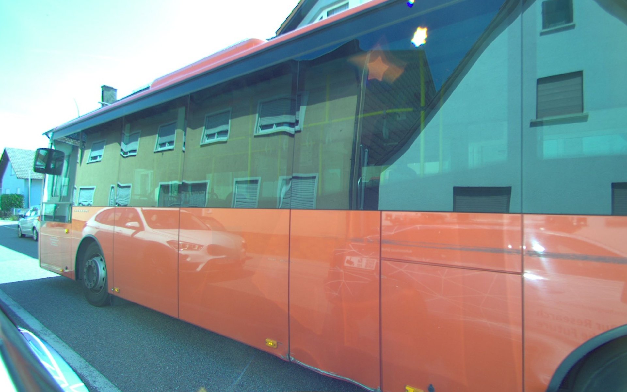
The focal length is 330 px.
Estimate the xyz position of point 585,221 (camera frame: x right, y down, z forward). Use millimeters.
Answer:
(1252, 119, 1475)

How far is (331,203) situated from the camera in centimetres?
227

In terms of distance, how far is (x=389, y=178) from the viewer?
6.68 ft

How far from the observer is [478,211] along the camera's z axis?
5.73 feet

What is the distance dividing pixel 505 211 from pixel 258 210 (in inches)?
69.9

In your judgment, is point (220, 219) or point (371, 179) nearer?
point (371, 179)

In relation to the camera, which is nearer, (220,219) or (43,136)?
(220,219)

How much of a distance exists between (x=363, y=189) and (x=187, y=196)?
193cm

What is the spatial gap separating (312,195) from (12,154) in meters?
49.3

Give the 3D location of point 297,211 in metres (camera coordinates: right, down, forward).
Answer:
(-0.08, 0.12, 2.46)

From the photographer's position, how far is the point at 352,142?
7.14ft

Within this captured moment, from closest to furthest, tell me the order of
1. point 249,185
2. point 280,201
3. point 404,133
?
point 404,133 → point 280,201 → point 249,185

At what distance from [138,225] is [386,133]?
3.16 metres

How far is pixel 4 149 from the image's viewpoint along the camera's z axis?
124 ft

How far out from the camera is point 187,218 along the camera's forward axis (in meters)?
3.29

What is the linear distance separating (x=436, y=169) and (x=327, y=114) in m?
1.06

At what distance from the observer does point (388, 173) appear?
204cm

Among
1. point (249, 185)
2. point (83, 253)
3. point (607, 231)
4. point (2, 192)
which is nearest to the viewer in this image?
point (607, 231)

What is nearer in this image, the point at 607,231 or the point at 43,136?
the point at 607,231

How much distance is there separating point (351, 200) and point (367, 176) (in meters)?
0.19

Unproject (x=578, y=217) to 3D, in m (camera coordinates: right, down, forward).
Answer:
(1.24, 0.10, 1.50)

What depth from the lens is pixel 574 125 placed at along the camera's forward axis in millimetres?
1485

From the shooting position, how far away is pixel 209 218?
3073 millimetres
